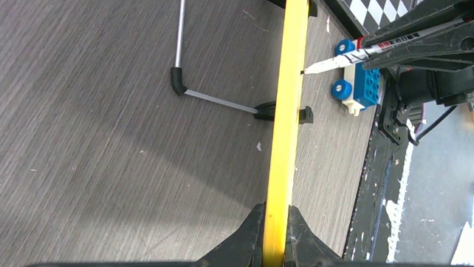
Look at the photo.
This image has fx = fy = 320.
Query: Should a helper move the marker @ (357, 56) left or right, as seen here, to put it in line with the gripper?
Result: Left
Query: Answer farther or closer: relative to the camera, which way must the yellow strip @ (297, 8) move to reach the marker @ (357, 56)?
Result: Farther
